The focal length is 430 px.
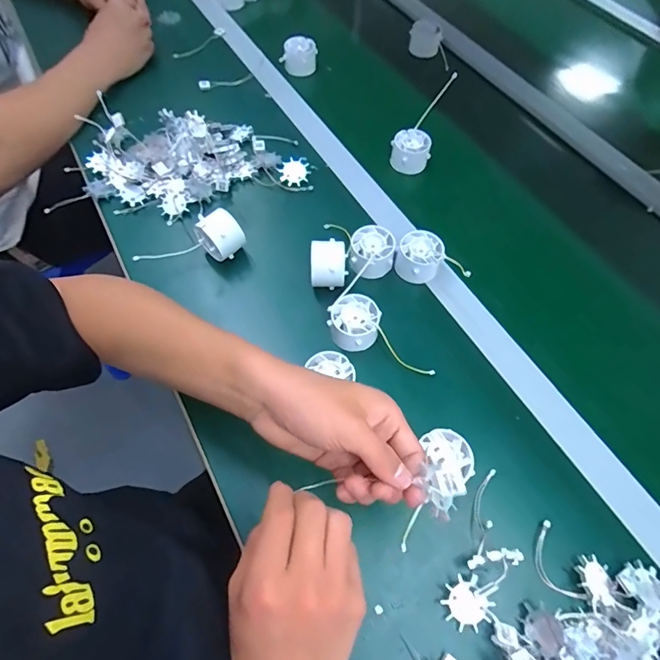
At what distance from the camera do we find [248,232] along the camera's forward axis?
536 mm

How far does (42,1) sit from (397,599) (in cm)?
113.3

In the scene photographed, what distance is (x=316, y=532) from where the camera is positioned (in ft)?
0.868

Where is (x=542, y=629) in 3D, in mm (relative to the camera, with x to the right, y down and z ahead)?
(162, 228, 328)

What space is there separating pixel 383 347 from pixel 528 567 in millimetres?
237

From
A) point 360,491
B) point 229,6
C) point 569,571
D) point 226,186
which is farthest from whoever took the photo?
point 229,6

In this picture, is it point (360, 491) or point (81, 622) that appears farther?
point (360, 491)

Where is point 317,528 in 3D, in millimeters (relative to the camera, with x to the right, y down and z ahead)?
(-8, 123, 266)

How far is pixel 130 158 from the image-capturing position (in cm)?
56.4

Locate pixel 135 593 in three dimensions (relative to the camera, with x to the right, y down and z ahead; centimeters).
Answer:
(-12.3, 16.6, 27.1)

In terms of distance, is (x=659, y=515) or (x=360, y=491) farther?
(x=659, y=515)

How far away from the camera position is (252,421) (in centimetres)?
31.5

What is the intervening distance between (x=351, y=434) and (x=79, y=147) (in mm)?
613

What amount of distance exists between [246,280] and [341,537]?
334 mm

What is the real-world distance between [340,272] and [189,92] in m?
0.423

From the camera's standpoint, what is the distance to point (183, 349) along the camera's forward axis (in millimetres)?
349

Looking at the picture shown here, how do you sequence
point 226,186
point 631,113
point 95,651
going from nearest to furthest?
point 95,651 → point 226,186 → point 631,113

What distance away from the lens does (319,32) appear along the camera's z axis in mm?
927

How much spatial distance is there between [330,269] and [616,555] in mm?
364

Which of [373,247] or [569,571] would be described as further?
[373,247]

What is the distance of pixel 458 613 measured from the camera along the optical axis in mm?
338

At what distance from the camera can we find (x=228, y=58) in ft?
2.238

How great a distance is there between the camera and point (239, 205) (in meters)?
0.553
